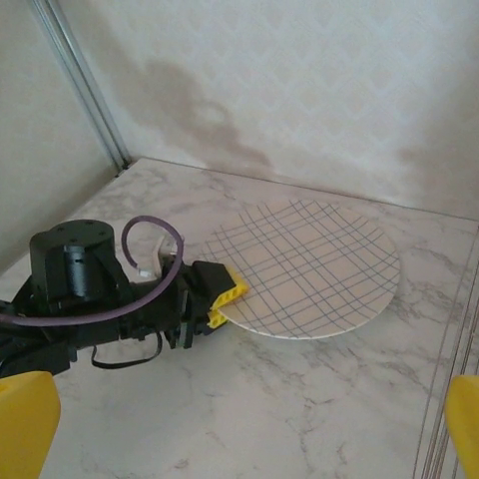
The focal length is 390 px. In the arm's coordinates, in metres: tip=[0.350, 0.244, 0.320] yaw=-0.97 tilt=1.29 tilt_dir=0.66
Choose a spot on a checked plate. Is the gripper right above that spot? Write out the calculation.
Checked plate: at (314, 263)
Where the gripper would land: below the image
Error right in the image ≈ 0.025 m
Error up in the image ≈ 0.314 m
Image right, in the arm's axes = (cos(yaw), sin(yaw)) = (cos(-0.97), sin(-0.97)) = (0.565, -0.825)
Image up, in the arm's axes = (-sin(yaw), cos(yaw)) = (0.825, 0.565)
Move = error right × image right + error up × image up = 0.025 × (0.565, -0.825) + 0.314 × (0.825, 0.565) = (0.273, 0.157) m
New position = tip + move = (0.350, 0.244) + (0.273, 0.157) = (0.623, 0.401) m
Distance to move = √(0.273² + 0.157²) = 0.315 m
Lined up (within 0.02 m)? 0.315 ≥ 0.02, so no
